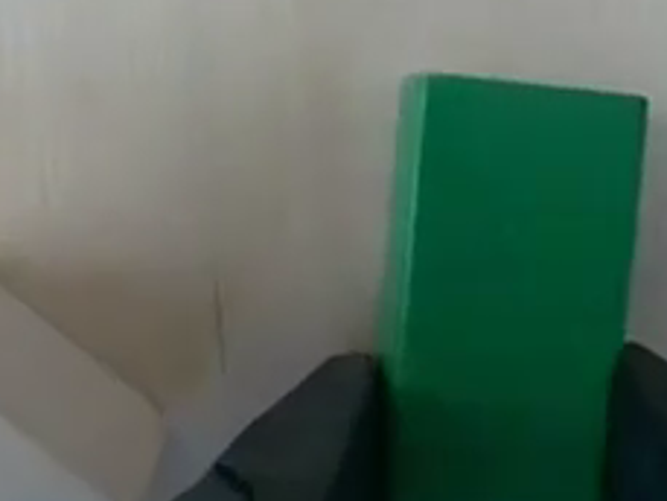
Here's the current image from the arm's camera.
[request] What's the camera depth reading for the green bar block at pixel (x=516, y=330), in cm? Roughly is fine. Number only.
[reply] 9
[request] Checking: how far is the green bar block at pixel (x=516, y=330) from pixel (x=316, y=286), in cm? Roughly is fine. Number only.
[reply] 2
[request] Could you estimate how far pixel (x=141, y=254) is from the camera, in cm? Roughly is fine. Number only.
[reply] 10
[request] Would pixel (x=62, y=246) be more than 4 centimeters from the camera in this shot? Answer yes or no.
[reply] yes
[request] What's the as-the-crow-flies distance from pixel (x=158, y=415) to pixel (x=342, y=167), in cm? Roughly is fine. Number only.
[reply] 3
[request] From the camera, how far is pixel (x=653, y=179), in cm? Roughly is fine. Number only.
[reply] 10
